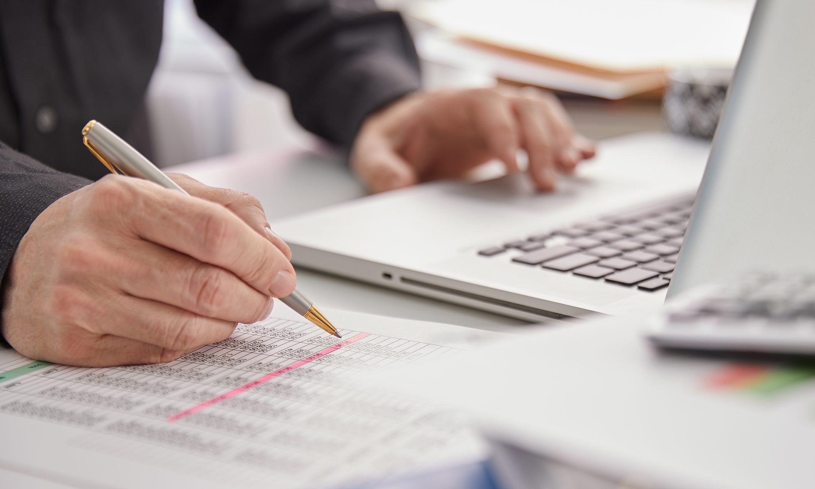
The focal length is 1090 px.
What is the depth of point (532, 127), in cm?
81.6
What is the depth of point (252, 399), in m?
0.500
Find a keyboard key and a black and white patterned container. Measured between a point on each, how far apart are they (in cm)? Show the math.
Keyboard key: at (545, 255), depth ≈ 61.1 cm
Black and white patterned container: at (695, 100), depth ≈ 94.7 cm
Difference in the image plane ≈ 21.6 cm
Depth difference = 94.7 - 61.1 = 33.6 cm
Distance = sqrt(difference in the image plane^2 + depth difference^2) = sqrt(21.6^2 + 33.6^2) = 39.9 cm
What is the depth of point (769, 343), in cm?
41.4
